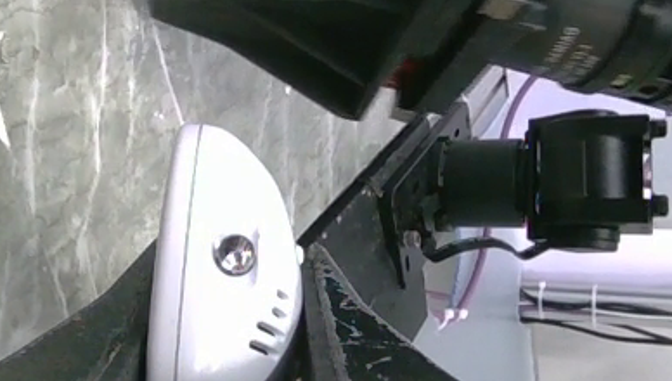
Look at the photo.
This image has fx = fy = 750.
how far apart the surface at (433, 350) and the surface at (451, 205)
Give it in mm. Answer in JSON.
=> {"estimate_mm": 114}
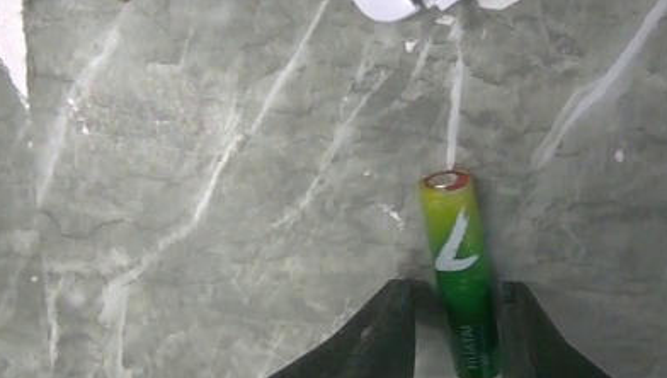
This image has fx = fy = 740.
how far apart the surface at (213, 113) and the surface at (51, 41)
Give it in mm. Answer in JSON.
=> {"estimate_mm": 30}
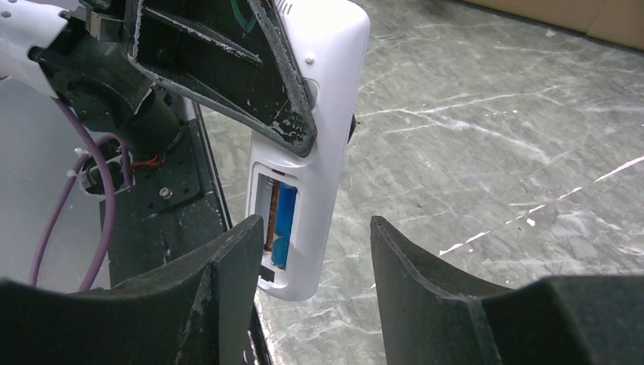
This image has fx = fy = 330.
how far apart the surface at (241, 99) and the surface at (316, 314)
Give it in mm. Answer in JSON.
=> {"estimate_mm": 211}
